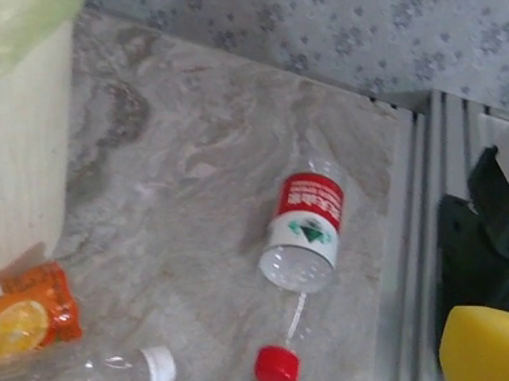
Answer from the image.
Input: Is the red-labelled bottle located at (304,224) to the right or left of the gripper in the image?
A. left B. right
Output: B
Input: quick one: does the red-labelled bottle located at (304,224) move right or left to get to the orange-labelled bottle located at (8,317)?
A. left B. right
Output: A
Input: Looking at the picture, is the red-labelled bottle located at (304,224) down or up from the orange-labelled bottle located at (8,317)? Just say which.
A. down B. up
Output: B
